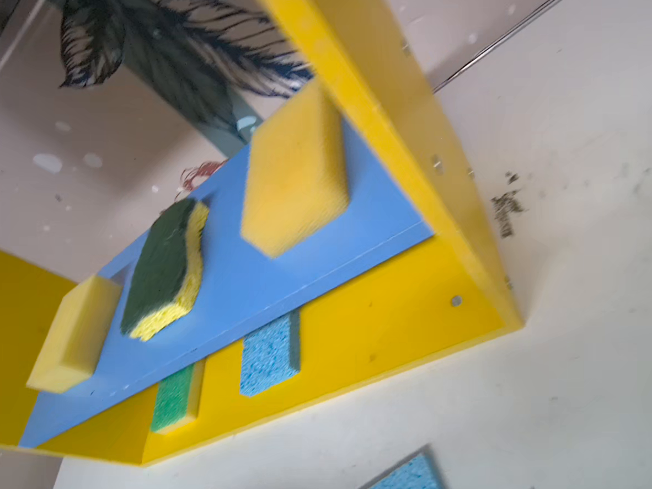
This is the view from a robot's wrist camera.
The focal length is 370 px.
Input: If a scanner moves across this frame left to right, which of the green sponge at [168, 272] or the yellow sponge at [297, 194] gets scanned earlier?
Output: The green sponge.
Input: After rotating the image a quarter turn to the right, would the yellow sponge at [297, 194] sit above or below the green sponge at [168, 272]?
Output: Below.
